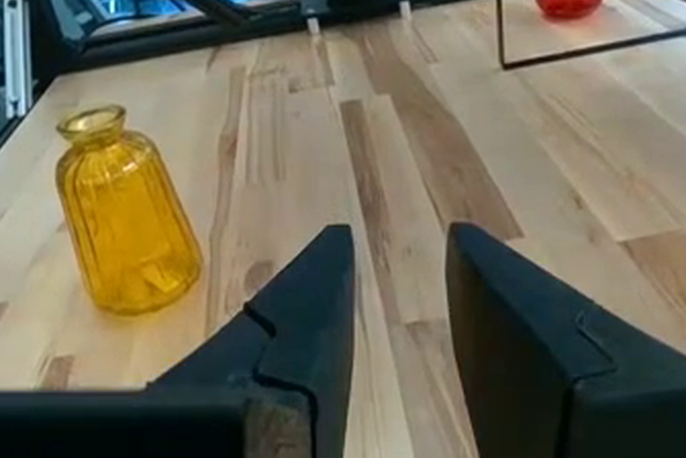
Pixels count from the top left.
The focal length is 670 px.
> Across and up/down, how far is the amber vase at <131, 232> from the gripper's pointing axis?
Left 12.0 cm; down 11.4 cm
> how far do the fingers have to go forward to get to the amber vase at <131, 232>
21.7 cm
